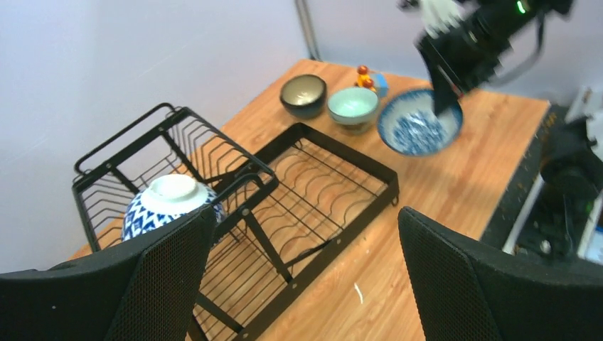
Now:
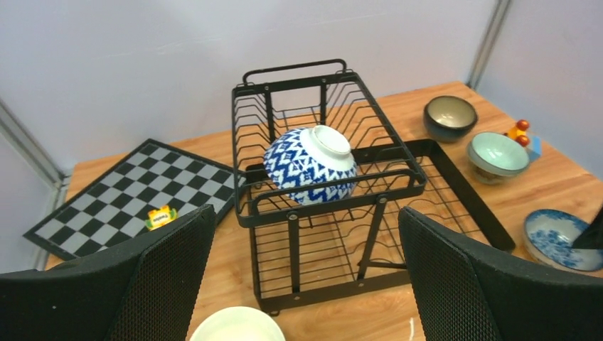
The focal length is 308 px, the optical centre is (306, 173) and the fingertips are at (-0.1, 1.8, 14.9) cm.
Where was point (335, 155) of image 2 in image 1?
[181, 198]
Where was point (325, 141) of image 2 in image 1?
[164, 191]
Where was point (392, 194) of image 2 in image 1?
[250, 202]
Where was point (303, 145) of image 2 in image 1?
[146, 207]
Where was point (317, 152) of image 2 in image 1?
[163, 205]
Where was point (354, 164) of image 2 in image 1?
[210, 194]
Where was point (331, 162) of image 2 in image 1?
[179, 206]
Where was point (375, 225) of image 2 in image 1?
[259, 235]
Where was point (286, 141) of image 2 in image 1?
[130, 212]
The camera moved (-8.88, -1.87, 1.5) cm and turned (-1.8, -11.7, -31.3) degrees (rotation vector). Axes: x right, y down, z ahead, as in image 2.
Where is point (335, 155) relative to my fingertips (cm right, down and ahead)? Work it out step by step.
Same point in image 1: (181, 198)
Lens distortion: small
With the camera's turn undone = (181, 198) rotated by (1.8, 11.7, 31.3) degrees = (254, 139)
Disparity in x = 254 − 335 = -81 px
Pixels from centre = 254 − 306 = -52 px
Depth = (focal length × move right − pixels from centre × move ahead) ÷ disparity = (308 × (-8.88) − (-52) × 1.5) ÷ (-81) = (-2735.04 − (-78)) ÷ (-81) = -2657.04 ÷ (-81) = 32.8 cm
Right of the camera = (x − centre x) × depth ÷ focal length = (335 − 306) × 32.8 ÷ 308 = 3.1 cm
Down from the camera = (y − centre y) × depth ÷ focal length = (155 − 173) × 32.8 ÷ 308 = -1.9 cm
Offset = (right, down, depth) − fingertips = (3.1, -1.9, 32.8) − (-0.1, 1.8, 14.9) = (3.2, -3.7, 17.9) cm
Is that point where the fingertips would close? no
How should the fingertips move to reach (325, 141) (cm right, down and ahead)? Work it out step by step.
Same point in image 1: (164, 191)
Lens distortion: small
With the camera's turn undone = (164, 191) rotated by (1.8, 11.7, 31.3) degrees = (244, 126)
Disparity in x = 244 − 325 = -81 px
Pixels from centre = 244 − 306 = -62 px
Depth = (focal length × move right − pixels from centre × move ahead) ÷ disparity = (308 × (-8.88) − (-62) × 1.5) ÷ (-81) = (-2735.04 − (-93)) ÷ (-81) = -2642.04 ÷ (-81) = 32.6 cm
Right of the camera ≈ 1.9 cm
Down from the camera ≈ -3.5 cm
Offset = (right, down, depth) − fingertips = (1.9, -3.5, 32.6) − (-0.1, 1.8, 14.9) = (2.0, -5.3, 17.7) cm
Is that point where the fingertips would close? no
